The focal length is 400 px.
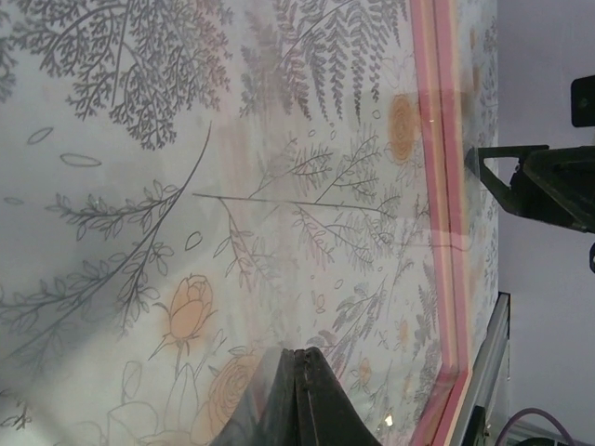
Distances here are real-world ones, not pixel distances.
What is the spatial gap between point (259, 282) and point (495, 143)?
1.408 ft

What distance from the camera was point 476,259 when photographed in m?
0.436

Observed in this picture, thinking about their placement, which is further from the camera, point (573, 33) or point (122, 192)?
point (573, 33)

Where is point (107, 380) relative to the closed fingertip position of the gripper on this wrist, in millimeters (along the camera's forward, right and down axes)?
(3, -46, 5)

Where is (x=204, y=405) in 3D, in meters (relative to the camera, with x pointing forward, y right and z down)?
(0.126, -0.029, 0.058)

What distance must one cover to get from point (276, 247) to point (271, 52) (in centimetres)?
6.9

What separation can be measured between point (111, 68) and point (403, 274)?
0.214 m

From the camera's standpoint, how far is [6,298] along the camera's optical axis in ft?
0.257

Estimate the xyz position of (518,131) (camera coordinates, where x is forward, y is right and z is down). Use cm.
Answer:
(52.3, 28.4, -11.8)

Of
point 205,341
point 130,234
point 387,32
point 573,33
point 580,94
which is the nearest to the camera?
point 130,234

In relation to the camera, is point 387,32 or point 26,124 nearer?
point 26,124

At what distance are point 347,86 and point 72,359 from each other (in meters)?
0.151

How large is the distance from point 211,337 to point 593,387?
733mm

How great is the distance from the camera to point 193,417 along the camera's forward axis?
0.401 ft

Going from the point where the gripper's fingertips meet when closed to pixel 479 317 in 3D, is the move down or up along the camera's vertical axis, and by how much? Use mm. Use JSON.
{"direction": "down", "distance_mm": 75}

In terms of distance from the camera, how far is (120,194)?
3.82 inches

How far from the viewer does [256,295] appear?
142mm

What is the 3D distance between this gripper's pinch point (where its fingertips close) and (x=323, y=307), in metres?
0.086

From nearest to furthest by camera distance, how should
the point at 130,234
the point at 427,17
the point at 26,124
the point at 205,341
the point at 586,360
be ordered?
the point at 26,124, the point at 130,234, the point at 205,341, the point at 427,17, the point at 586,360

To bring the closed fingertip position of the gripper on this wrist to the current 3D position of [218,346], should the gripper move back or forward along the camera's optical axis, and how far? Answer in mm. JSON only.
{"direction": "forward", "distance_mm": 34}

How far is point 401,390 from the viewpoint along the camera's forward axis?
273 millimetres

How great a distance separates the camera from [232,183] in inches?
5.06

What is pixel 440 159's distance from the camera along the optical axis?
27.9cm

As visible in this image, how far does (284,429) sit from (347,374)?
146 mm

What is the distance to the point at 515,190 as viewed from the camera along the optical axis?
365 millimetres

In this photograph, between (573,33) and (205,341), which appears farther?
(573,33)

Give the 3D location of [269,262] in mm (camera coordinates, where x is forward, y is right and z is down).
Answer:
(146, -10, 14)
